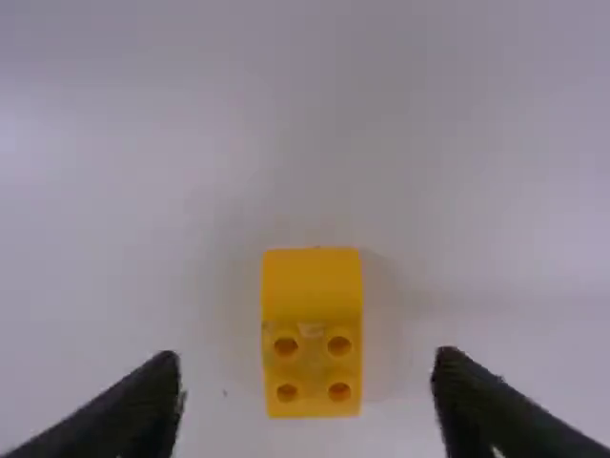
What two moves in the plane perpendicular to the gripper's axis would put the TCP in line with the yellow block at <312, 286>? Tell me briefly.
0.001 meters right and 0.012 meters up.
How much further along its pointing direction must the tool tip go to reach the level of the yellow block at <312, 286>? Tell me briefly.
Approx. 0.020 meters.
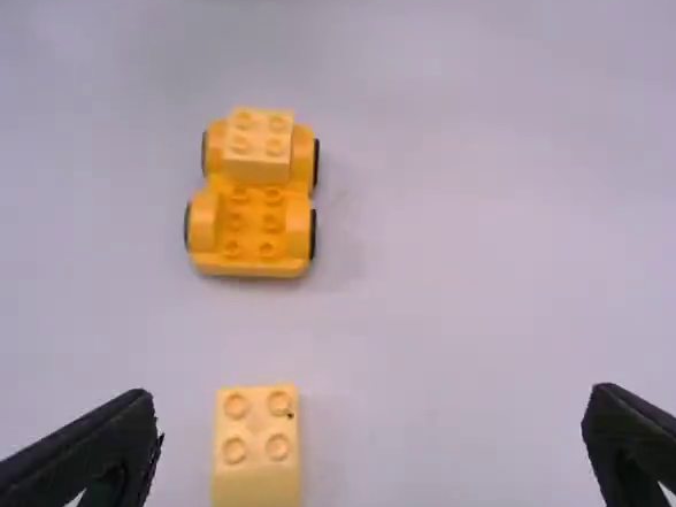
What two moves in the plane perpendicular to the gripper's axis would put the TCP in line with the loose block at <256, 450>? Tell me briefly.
0.043 meters left and 0.068 meters down.
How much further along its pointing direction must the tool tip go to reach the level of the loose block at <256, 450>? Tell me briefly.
Approx. 0.047 meters.
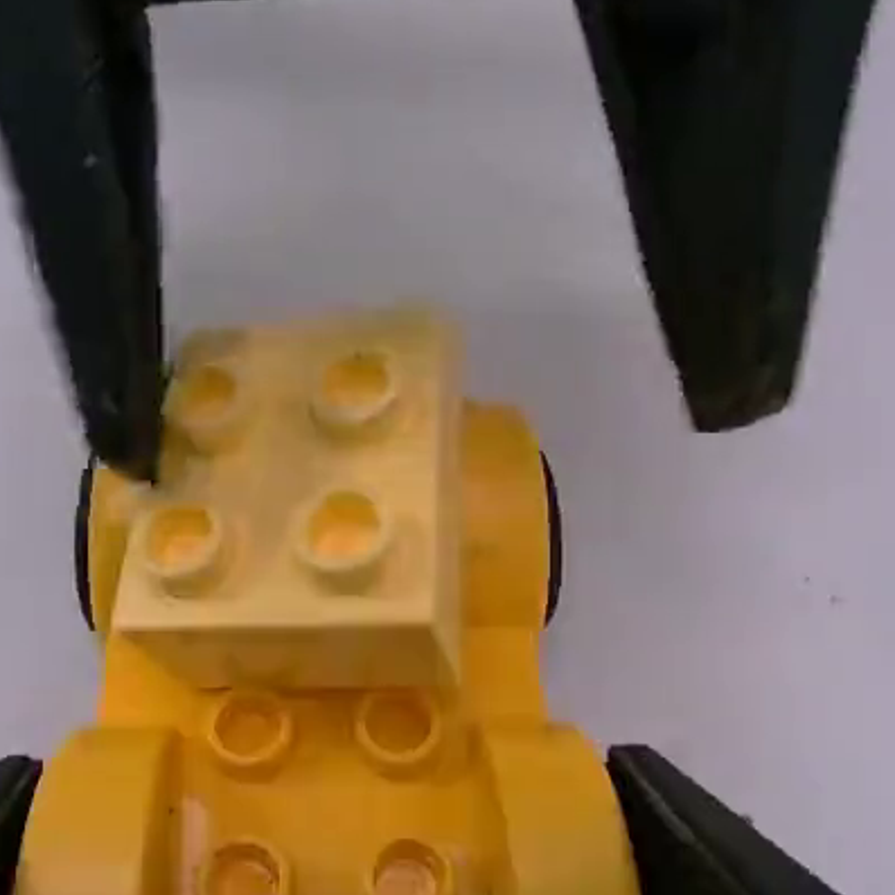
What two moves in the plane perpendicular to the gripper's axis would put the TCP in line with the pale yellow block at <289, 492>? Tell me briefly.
0.004 meters left and 0.031 meters up.
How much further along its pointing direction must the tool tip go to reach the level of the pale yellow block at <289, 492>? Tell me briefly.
Approx. 0.012 meters.
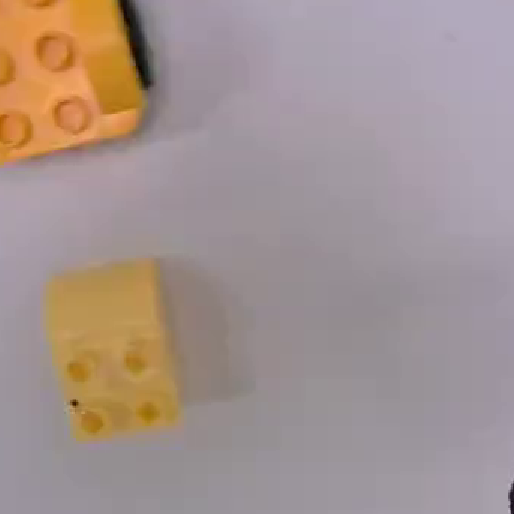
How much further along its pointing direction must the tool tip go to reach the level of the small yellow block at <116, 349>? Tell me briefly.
Approx. 0.064 meters.
